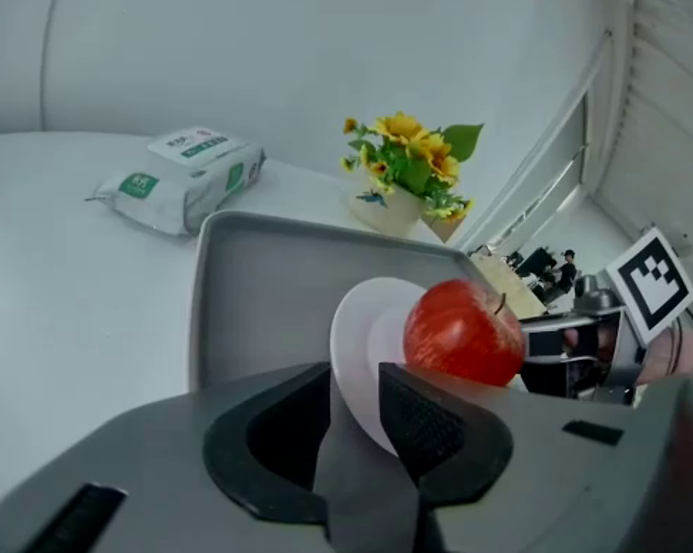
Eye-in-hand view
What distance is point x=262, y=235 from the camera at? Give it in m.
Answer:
The camera is 0.177 metres from point x=262, y=235.
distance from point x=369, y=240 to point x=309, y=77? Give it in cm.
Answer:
roughly 42.1 centimetres
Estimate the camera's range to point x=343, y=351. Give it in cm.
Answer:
Roughly 13.4 centimetres from the viewpoint.
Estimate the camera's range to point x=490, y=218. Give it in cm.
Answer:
128.8 centimetres from the camera.
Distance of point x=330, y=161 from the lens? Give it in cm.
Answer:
Roughly 54.7 centimetres from the viewpoint.
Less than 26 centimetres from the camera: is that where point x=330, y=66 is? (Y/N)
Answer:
N
